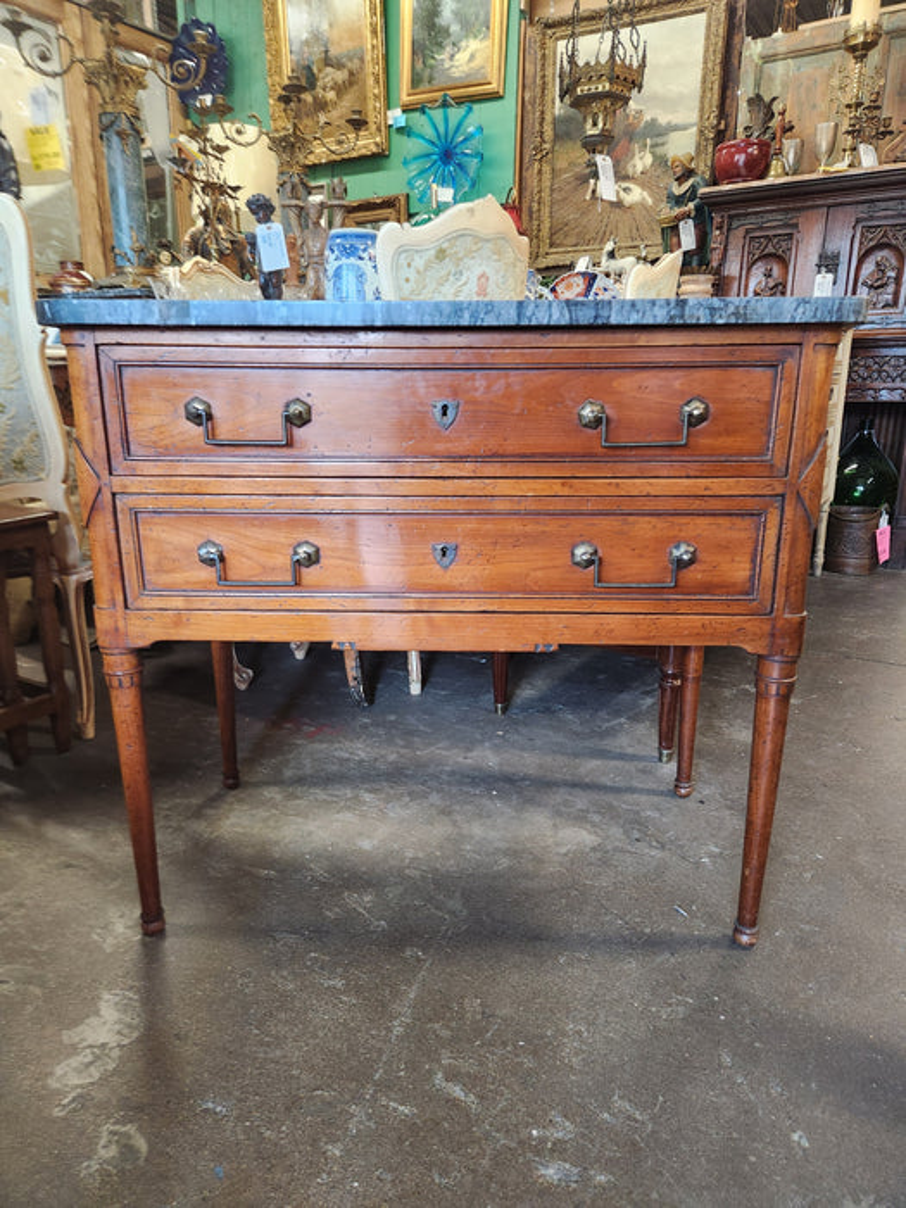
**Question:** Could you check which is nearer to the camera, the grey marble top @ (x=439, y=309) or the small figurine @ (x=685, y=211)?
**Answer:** grey marble top

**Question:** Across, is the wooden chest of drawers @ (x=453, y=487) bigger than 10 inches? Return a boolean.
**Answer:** True

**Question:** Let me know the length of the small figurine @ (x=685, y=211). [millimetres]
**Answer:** 410

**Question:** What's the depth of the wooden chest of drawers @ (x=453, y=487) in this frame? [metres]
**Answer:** 1.067

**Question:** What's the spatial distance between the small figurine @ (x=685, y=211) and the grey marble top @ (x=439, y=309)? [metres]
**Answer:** 2.805

